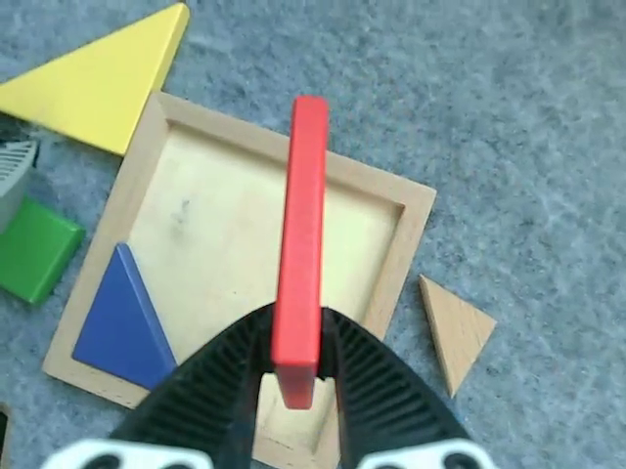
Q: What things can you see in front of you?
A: wooden tray, red, blue, yellow and green pieces, plain wooden triangle
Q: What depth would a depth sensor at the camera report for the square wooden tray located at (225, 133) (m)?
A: 0.177 m.
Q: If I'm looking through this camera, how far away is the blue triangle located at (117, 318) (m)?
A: 0.169 m.
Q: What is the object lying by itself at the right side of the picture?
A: a small plain wooden triangle
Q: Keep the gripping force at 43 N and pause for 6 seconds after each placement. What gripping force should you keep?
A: 43 N
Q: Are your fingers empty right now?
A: no
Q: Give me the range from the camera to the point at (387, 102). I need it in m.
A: 0.183 m.
